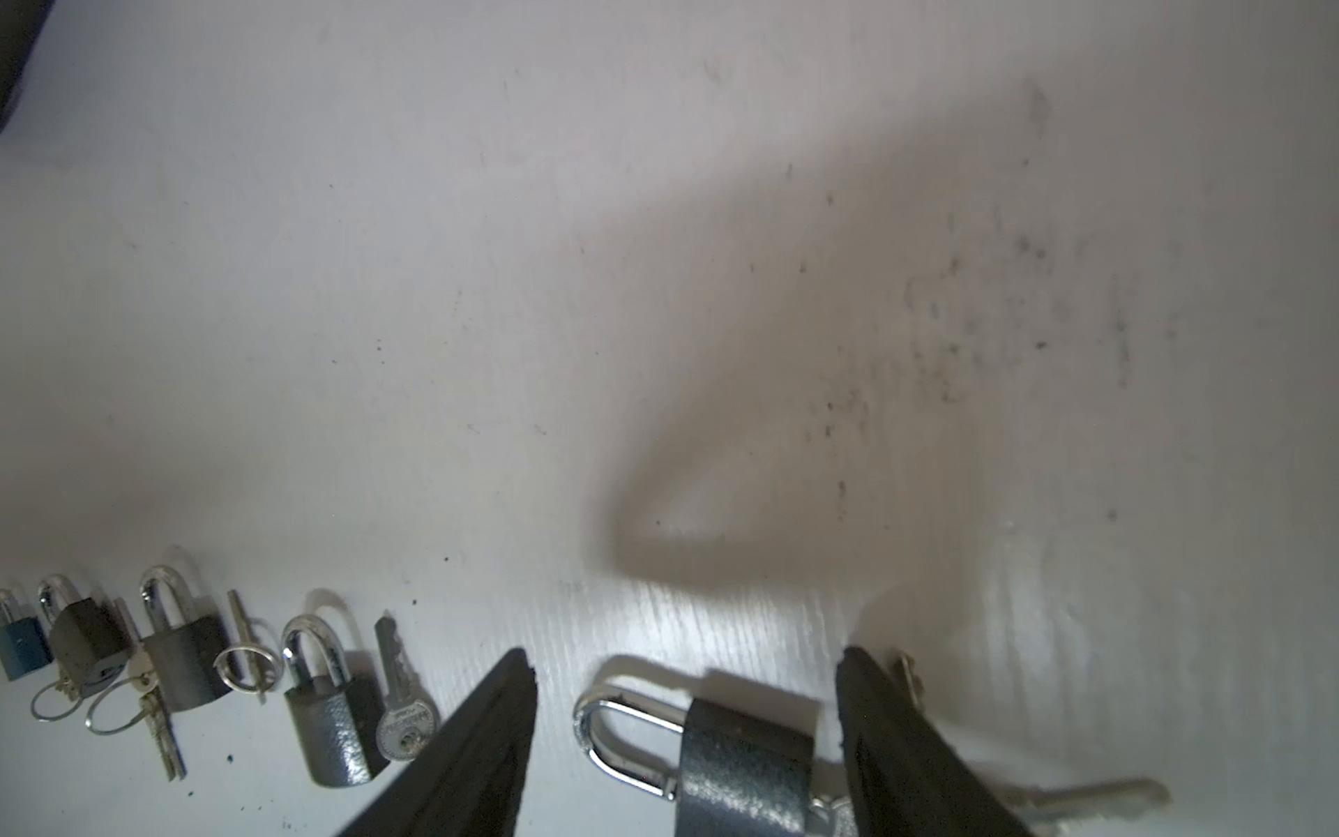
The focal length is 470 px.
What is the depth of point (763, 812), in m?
0.100
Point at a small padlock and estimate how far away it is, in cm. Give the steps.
Position in the image: (183, 649)
Edges: (159, 566), (207, 703)
Apparent size = sqrt((207 - 159)^2 + (703 - 566)^2) = 145 px
Physical size: about 5.0 cm
Distance = focal length * physical size / apparent size = 470 * 5.0 / 145 = 16.2 cm
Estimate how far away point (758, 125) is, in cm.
9.0
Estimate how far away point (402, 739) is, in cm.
14.7
